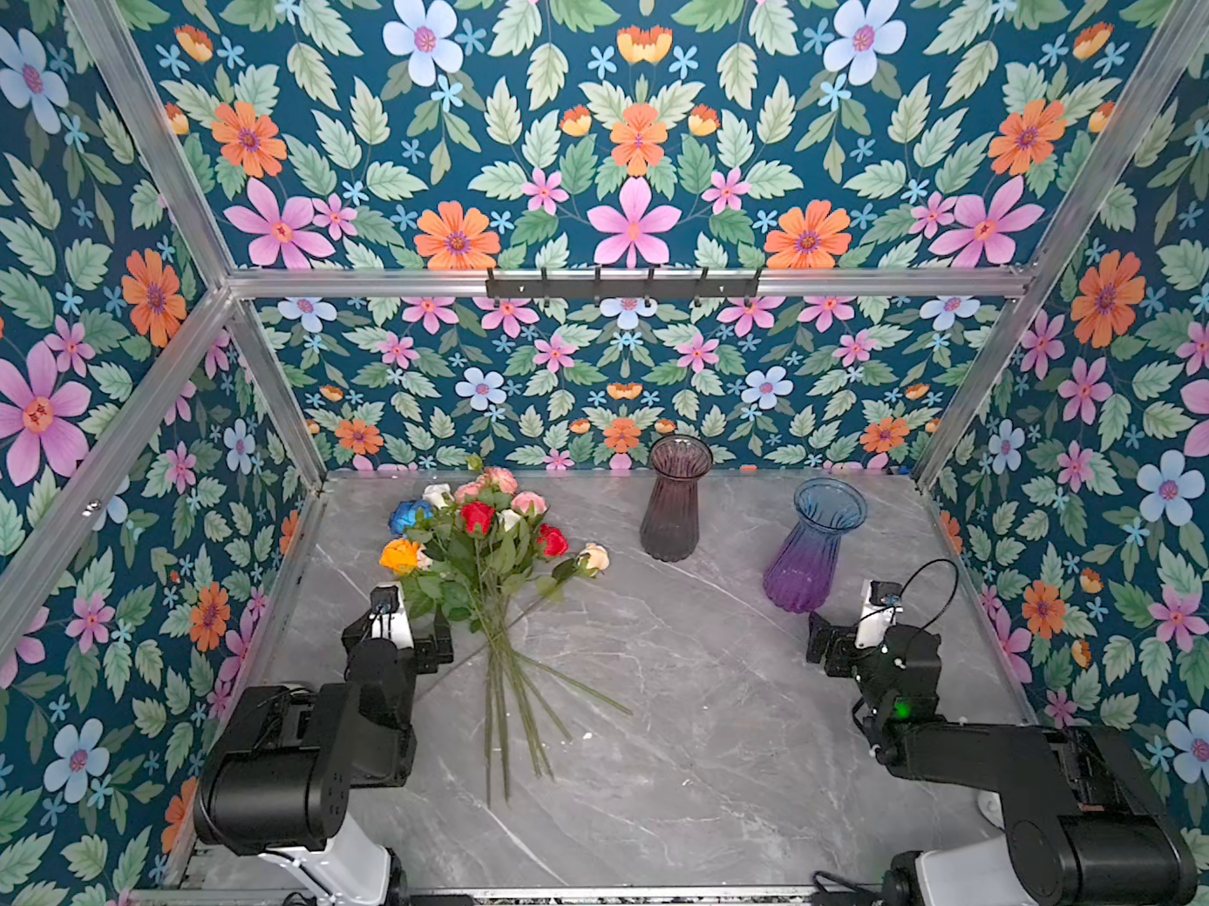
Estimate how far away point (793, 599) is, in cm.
99.8
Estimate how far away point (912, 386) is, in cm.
111.0
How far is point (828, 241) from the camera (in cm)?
91.5
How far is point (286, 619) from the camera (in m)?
1.046
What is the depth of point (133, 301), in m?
0.788
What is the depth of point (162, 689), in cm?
84.9
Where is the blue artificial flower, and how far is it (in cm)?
(403, 519), 103.7 cm
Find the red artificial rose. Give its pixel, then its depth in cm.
(474, 514), 104.4 cm
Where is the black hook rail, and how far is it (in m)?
(705, 287), 0.919 m
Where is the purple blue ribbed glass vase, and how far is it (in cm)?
(800, 576), 96.7 cm
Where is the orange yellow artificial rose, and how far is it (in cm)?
(401, 556), 104.9 cm
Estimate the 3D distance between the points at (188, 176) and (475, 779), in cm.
88.4
